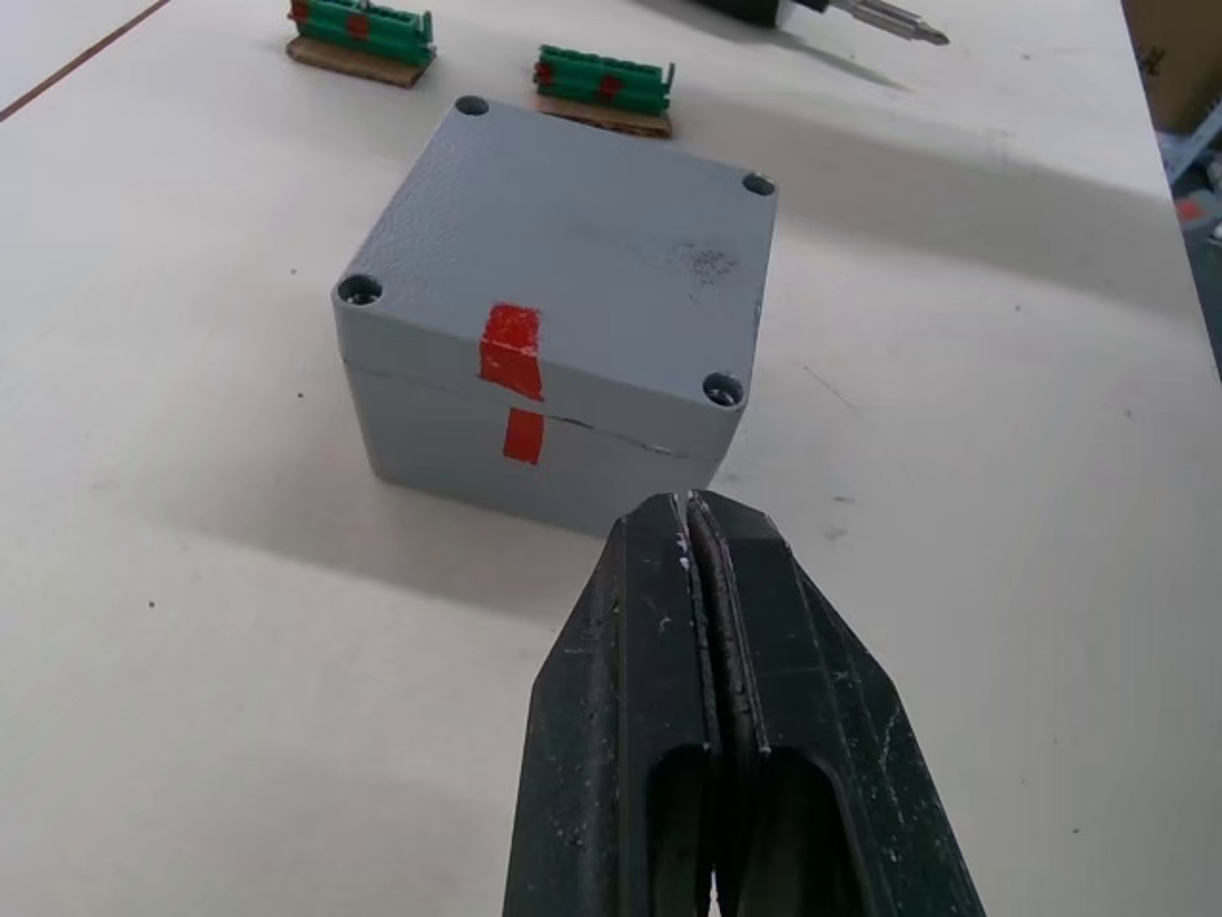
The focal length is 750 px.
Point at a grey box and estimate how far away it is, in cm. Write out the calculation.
Pixel: (548, 300)
Edge pixels: (348, 269), (750, 368)
Size in pixels = sqrt((750 - 348)^2 + (368 - 269)^2) = 414 px
Physical size: about 7.4 cm
Distance = focal length * physical size / size in pixels = 750 * 7.4 / 414 = 13.4 cm
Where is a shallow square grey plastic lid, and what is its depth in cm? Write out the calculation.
Pixel: (634, 239)
Edge pixels: (380, 222), (758, 316)
Size in pixels = sqrt((758 - 380)^2 + (316 - 222)^2) = 390 px
Physical size: about 7.4 cm
Distance = focal length * physical size / size in pixels = 750 * 7.4 / 390 = 14.2 cm
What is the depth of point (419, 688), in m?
0.15
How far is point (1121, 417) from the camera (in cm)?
22.5
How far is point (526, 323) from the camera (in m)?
0.13
